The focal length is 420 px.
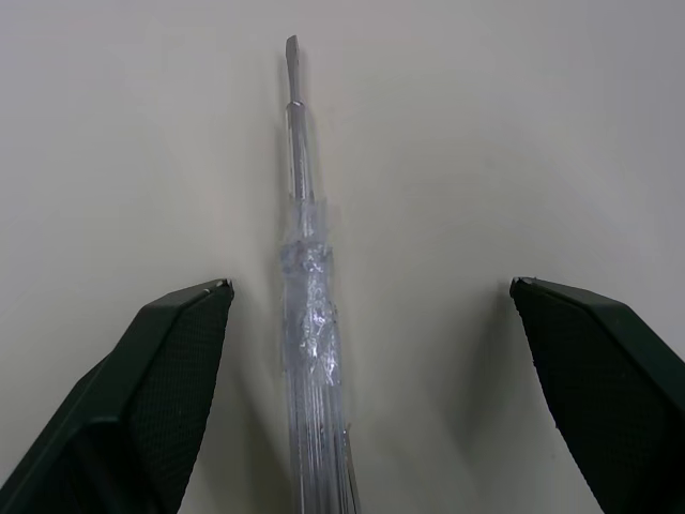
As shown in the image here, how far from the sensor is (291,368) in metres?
0.099

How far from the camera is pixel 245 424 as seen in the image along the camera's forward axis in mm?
100

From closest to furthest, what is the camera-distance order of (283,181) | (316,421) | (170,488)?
1. (170,488)
2. (316,421)
3. (283,181)

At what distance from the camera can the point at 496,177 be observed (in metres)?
0.116

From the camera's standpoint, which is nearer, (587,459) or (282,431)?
(587,459)

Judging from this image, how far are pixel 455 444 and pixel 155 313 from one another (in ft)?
0.240

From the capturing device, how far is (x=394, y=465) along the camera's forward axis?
97 mm

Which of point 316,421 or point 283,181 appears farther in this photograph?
point 283,181

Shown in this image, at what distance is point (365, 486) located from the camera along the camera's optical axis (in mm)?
95

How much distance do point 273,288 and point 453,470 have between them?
0.200 ft

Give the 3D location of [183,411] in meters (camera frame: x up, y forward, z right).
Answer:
(-0.026, 0.072, -0.028)

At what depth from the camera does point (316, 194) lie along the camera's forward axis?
115mm

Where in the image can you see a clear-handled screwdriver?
(309, 321)

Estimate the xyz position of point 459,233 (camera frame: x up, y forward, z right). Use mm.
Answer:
(7, 112, 30)

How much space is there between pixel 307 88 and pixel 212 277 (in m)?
0.061

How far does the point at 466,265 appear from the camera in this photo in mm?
109

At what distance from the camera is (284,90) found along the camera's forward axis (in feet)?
0.402

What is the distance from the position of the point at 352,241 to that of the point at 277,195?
0.079 ft
